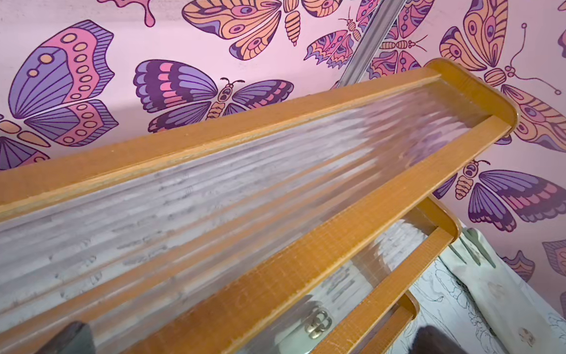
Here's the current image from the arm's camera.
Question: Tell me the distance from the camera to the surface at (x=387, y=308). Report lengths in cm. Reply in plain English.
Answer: The depth is 32.4 centimeters.

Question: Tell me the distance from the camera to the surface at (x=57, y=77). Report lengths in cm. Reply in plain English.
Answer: The depth is 37.8 centimeters.

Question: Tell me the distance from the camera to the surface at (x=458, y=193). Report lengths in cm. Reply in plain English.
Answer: The depth is 78.4 centimeters.

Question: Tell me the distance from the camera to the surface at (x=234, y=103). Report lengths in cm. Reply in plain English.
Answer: The depth is 64.6 centimeters.

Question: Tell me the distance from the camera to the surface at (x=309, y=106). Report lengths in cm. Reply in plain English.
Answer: The depth is 23.9 centimeters.

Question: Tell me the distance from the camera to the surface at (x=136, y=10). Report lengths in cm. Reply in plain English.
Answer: The depth is 39.2 centimeters.

